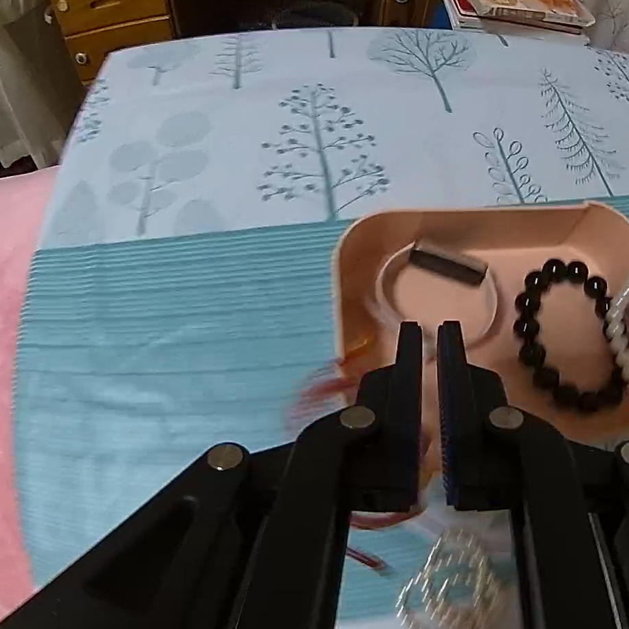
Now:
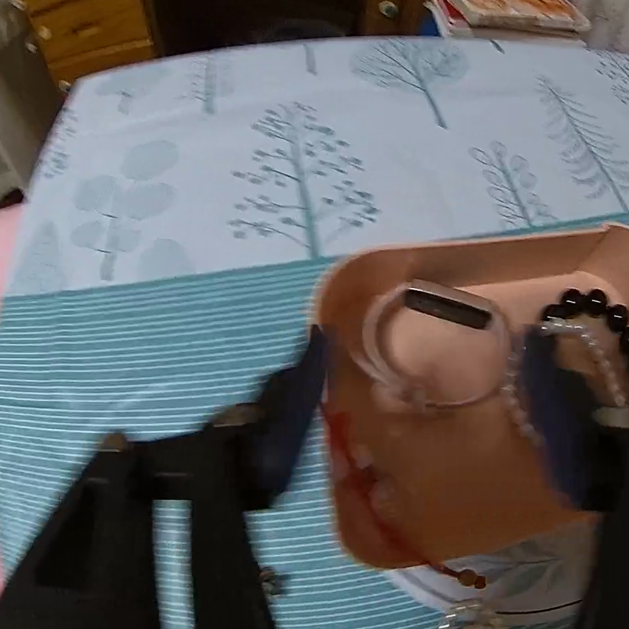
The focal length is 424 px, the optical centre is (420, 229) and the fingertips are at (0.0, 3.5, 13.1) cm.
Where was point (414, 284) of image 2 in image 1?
[419, 245]
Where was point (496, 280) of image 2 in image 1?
[491, 246]
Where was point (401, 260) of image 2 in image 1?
[408, 223]
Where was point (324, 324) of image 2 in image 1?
[341, 276]
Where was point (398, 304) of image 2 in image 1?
[405, 261]
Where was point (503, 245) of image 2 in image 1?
[496, 216]
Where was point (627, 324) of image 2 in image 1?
[603, 294]
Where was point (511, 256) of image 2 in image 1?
[504, 227]
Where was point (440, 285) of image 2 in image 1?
[442, 247]
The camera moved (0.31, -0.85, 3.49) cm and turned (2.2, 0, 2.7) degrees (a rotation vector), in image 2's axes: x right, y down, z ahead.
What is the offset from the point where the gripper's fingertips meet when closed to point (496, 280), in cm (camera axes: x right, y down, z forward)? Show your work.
Same point in image 1: (491, 246)
Lens distortion: small
With the camera's turn undone = (491, 246) rotated by (-2.2, 0, -2.7) degrees = (492, 259)
Parallax in y = 259 − 280 = -21 px
Pixels from centre = 259 − 229 = 30 px
Depth = (focal length × move down − pixels from centre × move ahead) ÷ parallax = (424 × (-0.85) − 30 × 3.49) ÷ (-21) = (-360.4 − 104.7) ÷ (-21) = -465.1 ÷ (-21) = 22.1 cm
Right of the camera = (x − centre x) × depth ÷ focal length = (496 − 420) × 22.1 ÷ 424 = 4.0 cm
Down from the camera = (y − centre y) × depth ÷ focal length = (280 − 229) × 22.1 ÷ 424 = 2.7 cm
From the fingertips = (right, down, depth) − fingertips = (4.0, 2.7, 22.1) − (0.0, 3.5, 13.1) = (4.0, -0.8, 9.0) cm
If I closed now, would that point be between the fingertips? no
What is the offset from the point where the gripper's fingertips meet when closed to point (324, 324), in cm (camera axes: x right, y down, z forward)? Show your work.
Same point in image 1: (341, 276)
Lens distortion: too large to triangulate
Estimated depth ≈ 16.5 cm
Right of the camera ≈ -3.9 cm
Down from the camera ≈ 3.9 cm
From the fingertips = (right, down, depth) − fingertips = (-3.9, 3.9, 16.5) − (0.0, 3.5, 13.1) = (-3.9, 0.4, 3.4) cm
If I closed now, would that point be between the fingertips? no
